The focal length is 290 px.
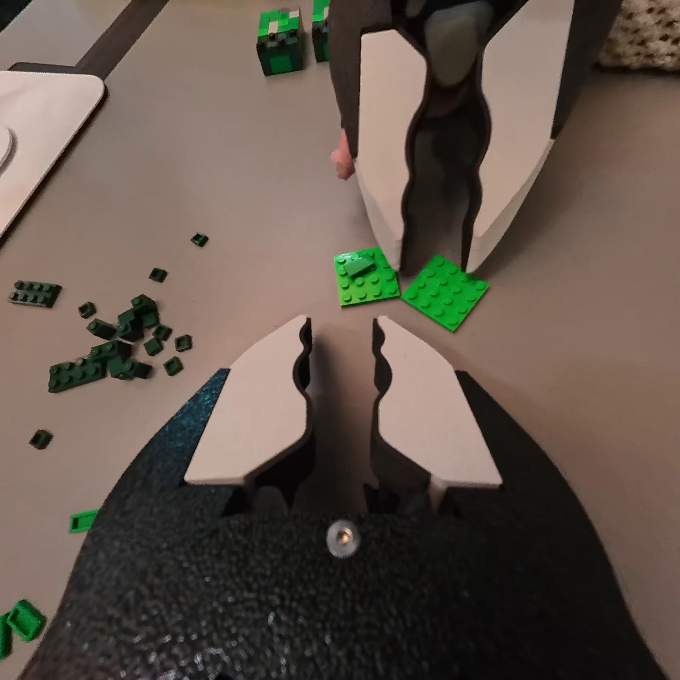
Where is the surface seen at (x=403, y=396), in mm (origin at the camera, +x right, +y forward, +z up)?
(19, 84, -17)

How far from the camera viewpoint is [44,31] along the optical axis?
303 millimetres

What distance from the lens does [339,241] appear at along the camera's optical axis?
0.562 feet

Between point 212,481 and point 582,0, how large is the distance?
0.582 ft

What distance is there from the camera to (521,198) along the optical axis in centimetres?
11.9

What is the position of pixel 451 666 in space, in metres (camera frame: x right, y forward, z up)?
(0.015, 0.037, -0.043)

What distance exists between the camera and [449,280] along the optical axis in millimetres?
151

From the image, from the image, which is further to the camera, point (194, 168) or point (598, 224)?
point (194, 168)

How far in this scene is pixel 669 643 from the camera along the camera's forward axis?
9.9 cm

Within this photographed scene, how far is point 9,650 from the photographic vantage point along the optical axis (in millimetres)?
126

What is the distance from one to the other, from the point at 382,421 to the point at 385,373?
0.03 m

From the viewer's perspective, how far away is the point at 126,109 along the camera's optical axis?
0.793ft

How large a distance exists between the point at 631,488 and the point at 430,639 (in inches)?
5.10

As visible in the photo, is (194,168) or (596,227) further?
(194,168)

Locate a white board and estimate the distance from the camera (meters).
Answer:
(37, 129), 0.242 meters

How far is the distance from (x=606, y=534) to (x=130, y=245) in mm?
293

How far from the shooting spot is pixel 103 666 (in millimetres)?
37

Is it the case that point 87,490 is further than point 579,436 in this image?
Yes
